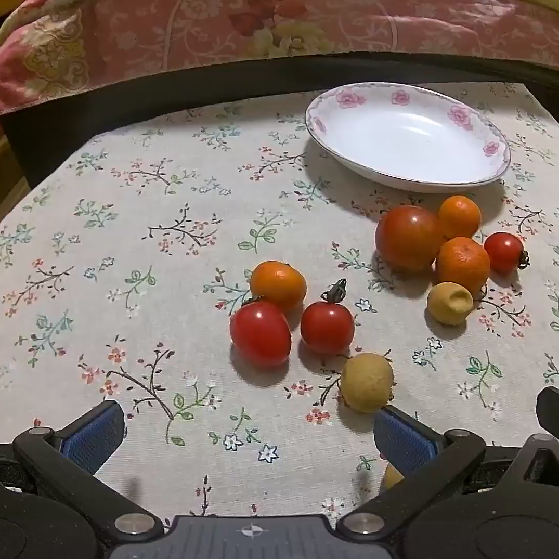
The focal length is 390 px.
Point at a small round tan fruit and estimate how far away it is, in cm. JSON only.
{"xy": [366, 381], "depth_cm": 17.6}
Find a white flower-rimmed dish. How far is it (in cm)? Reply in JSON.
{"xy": [482, 147], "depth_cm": 28.8}
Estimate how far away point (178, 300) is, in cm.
23.9
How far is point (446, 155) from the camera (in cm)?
29.7
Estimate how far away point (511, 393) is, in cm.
18.4
